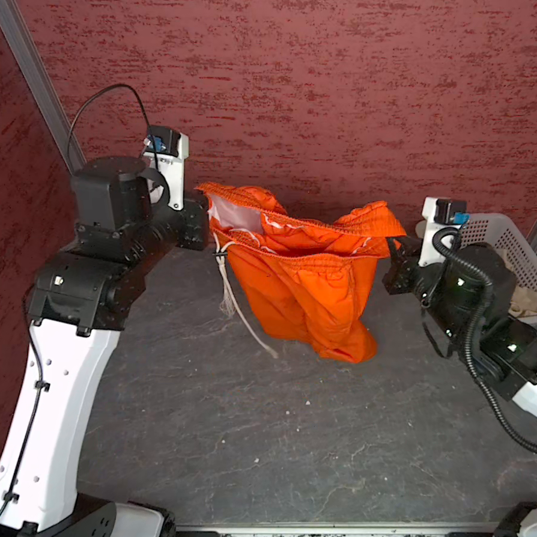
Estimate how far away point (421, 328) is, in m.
0.629
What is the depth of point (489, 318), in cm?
50.1
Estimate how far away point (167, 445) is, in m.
0.879
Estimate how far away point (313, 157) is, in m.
1.037
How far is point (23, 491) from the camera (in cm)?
37.5
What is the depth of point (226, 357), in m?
1.017
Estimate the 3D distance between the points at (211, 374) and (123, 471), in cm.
25.8
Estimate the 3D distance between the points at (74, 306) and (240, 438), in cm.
58.2
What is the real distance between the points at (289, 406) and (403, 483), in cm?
27.1
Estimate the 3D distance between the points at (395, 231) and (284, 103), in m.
0.468
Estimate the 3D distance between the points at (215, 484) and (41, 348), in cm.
54.7
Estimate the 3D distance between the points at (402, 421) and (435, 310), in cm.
43.7
